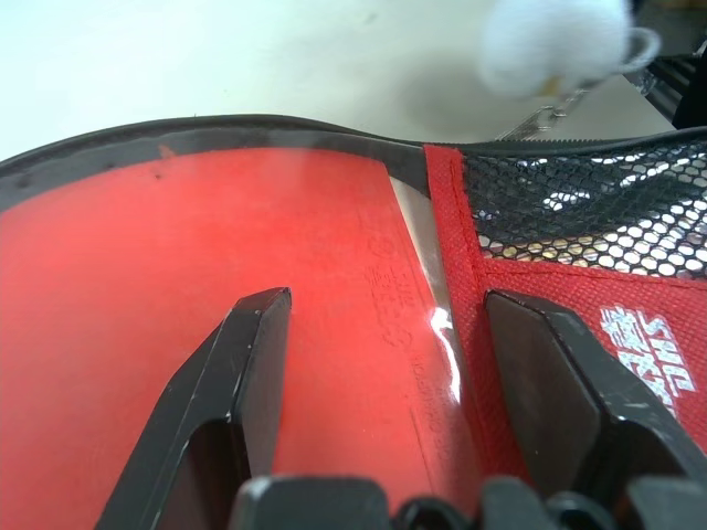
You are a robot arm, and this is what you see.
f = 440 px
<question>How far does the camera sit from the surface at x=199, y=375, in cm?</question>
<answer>6.6 centimeters</answer>
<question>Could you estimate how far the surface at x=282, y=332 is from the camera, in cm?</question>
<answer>9.5 centimeters</answer>
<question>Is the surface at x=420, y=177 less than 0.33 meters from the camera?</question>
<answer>yes</answer>
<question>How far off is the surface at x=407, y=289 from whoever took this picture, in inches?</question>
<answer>4.5 inches</answer>
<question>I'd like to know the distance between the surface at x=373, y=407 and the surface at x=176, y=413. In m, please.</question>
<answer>0.047 meters</answer>
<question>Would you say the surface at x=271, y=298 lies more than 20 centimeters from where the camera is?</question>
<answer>no</answer>
